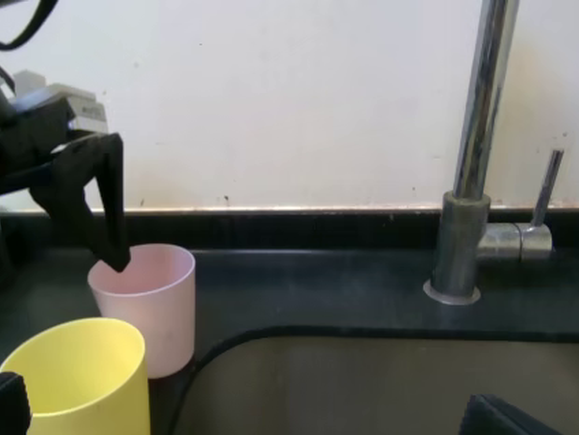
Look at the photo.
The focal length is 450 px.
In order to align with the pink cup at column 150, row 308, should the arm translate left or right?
left
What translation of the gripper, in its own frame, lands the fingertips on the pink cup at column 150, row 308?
left 6.6 cm, down 9.9 cm and forward 17.4 cm
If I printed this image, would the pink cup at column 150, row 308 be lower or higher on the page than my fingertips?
higher
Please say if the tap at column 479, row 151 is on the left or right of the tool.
right
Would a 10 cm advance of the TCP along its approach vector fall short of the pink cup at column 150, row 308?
yep
